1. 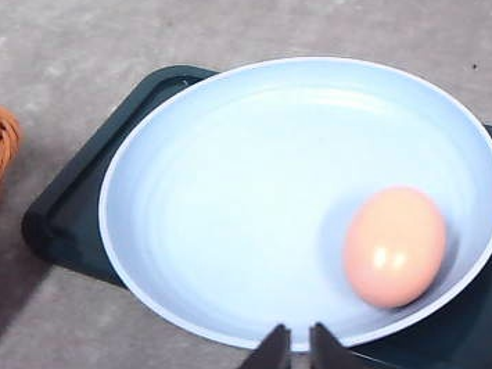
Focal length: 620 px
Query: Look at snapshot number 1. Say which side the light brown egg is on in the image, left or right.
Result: right
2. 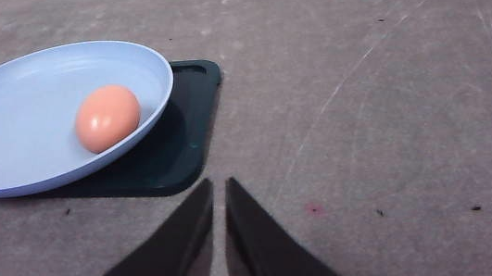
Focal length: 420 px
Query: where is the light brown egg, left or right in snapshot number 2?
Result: left
